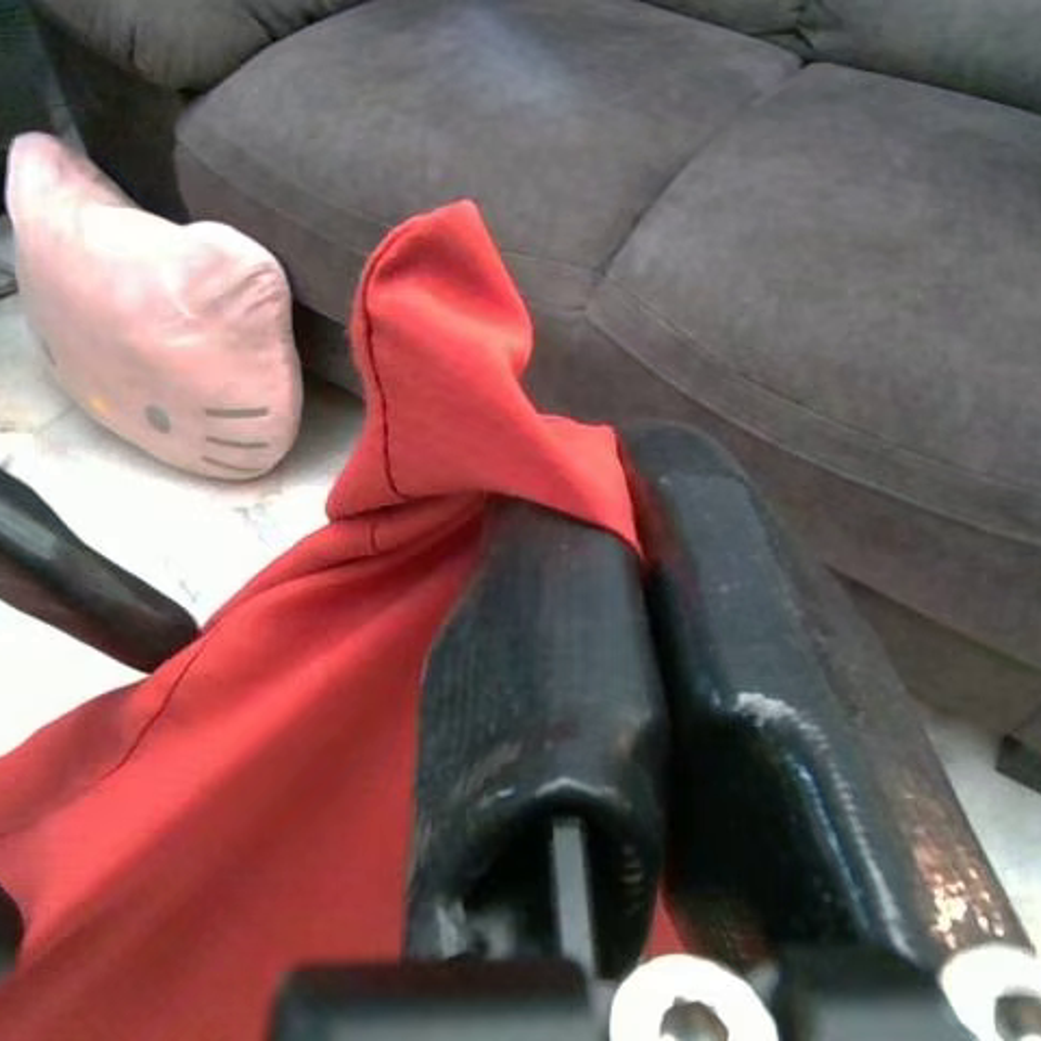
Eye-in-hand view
- With the gripper camera fixed, should the pink pillow located at <157, 315> be shifted right or left to centre it horizontally?
[A] left
[B] right
- [B] right
- Is the pink pillow located at <157, 315> too wide for the jaws at an opening of 20 cm?
[A] No
[B] Yes
- [B] Yes
